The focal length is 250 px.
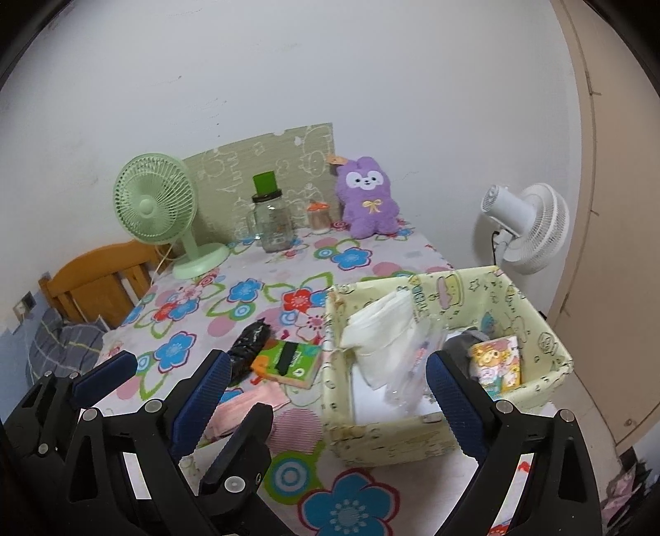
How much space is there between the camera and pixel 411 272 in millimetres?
437

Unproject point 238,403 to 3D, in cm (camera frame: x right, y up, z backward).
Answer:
(-10.1, -13.6, -25.2)

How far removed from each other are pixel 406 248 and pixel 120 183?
644mm

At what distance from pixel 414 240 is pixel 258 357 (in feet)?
1.36

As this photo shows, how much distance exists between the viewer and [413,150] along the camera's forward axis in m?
0.62

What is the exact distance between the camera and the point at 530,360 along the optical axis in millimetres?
169

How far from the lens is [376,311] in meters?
0.23

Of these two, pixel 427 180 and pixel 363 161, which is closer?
pixel 363 161

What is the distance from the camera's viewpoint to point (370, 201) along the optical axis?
0.56 m

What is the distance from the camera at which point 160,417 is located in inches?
2.40

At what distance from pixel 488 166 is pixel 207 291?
876mm

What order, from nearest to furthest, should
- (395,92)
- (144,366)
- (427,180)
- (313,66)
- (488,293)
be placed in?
(488,293), (144,366), (313,66), (395,92), (427,180)

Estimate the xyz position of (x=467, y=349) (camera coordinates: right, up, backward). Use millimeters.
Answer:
(139, -67, -221)

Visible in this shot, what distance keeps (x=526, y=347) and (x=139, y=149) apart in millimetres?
945

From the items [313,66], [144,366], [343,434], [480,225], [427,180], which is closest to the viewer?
[343,434]

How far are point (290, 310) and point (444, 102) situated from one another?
69.8cm

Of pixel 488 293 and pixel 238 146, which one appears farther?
pixel 238 146

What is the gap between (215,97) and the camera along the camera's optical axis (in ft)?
1.62

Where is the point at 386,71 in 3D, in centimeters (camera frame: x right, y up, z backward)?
(15.6, 56.5, -49.2)

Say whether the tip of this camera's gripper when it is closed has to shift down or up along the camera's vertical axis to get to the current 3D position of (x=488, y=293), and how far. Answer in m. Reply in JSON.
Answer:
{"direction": "up", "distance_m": 0.024}

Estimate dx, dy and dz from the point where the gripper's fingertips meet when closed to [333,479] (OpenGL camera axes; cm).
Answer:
(0.4, -13.9, -4.8)

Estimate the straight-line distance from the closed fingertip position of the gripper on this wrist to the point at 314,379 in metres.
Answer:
0.16

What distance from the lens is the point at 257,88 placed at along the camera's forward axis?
498 millimetres

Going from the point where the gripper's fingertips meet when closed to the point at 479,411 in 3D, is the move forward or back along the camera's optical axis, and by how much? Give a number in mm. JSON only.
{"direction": "back", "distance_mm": 65}

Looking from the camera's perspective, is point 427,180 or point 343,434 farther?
point 427,180

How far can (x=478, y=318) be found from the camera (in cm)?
26.7

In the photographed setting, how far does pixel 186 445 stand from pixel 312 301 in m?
0.35
